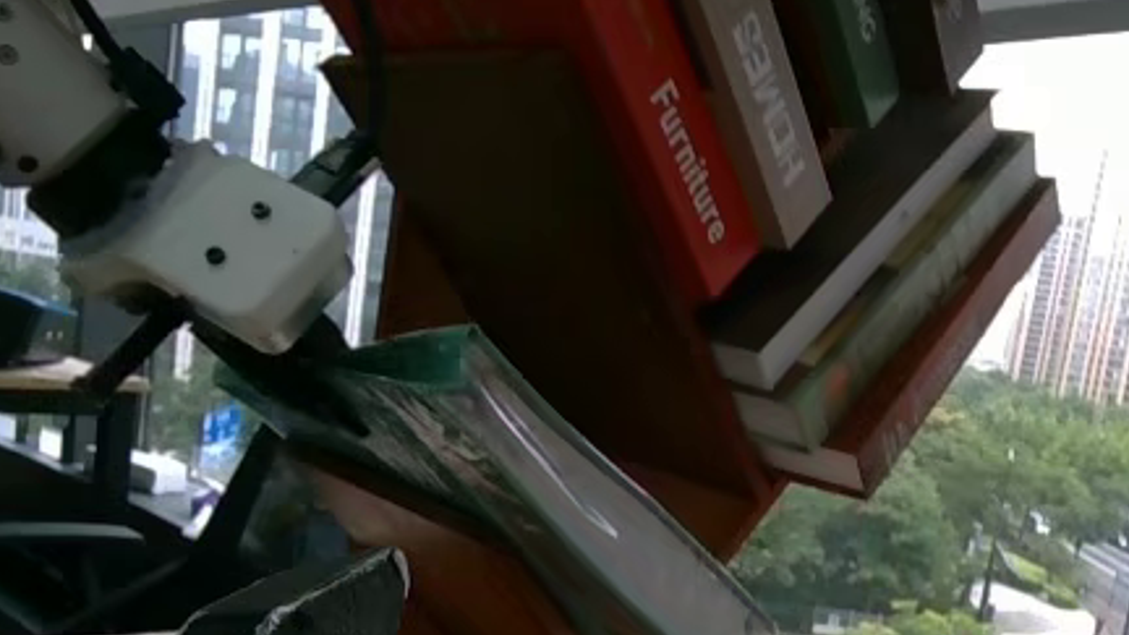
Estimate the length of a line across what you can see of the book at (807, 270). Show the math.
Actual span: about 14.5 cm
Endpoints: (721, 368), (965, 92)
Apparent span = sqrt((965 - 721)^2 + (368 - 92)^2) = 368 px
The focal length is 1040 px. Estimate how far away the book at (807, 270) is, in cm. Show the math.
Depth = focal length * actual span / apparent span = 1040 * 14.5 / 368 = 41.0 cm
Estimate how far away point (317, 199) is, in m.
0.33
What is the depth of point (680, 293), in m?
0.37
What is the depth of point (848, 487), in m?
0.39
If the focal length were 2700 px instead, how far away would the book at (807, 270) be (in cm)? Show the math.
Depth = focal length * actual span / apparent span = 2700 * 14.5 / 368 = 106.4 cm
